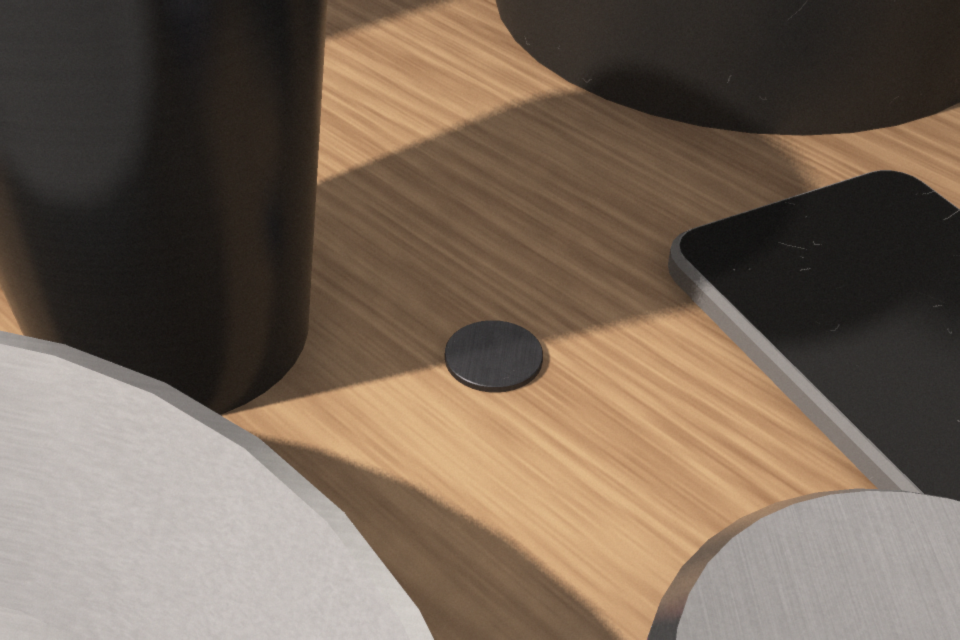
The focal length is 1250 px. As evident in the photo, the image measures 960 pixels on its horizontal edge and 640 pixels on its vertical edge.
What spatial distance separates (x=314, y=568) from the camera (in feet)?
0.613

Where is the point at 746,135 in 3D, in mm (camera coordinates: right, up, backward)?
(74, 52, -350)

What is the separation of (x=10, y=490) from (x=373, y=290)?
0.339 ft

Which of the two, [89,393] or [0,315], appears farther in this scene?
[0,315]

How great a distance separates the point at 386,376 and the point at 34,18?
0.373 ft

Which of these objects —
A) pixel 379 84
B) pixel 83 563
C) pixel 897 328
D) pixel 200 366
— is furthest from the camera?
pixel 379 84

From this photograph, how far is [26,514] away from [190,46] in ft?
0.282

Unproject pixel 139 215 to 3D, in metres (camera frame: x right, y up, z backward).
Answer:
(-0.059, 0.018, -0.218)

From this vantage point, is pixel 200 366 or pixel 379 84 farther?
pixel 379 84

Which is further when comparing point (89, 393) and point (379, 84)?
point (379, 84)

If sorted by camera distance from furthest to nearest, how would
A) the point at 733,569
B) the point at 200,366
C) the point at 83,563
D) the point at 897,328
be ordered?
the point at 897,328 → the point at 200,366 → the point at 83,563 → the point at 733,569

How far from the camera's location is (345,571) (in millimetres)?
182

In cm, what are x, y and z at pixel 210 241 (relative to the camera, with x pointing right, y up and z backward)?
(-4.9, 1.4, -22.9)

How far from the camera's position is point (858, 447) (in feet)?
0.827

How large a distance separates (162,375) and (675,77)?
0.560 feet

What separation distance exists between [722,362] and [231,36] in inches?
5.27

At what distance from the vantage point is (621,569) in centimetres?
23.6

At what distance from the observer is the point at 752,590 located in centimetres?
19.0

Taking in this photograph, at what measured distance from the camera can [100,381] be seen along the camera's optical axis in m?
0.208

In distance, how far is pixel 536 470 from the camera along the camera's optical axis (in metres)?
0.254

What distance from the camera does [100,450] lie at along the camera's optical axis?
0.690 feet

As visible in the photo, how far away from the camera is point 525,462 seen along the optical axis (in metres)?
0.256

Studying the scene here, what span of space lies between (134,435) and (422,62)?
199mm
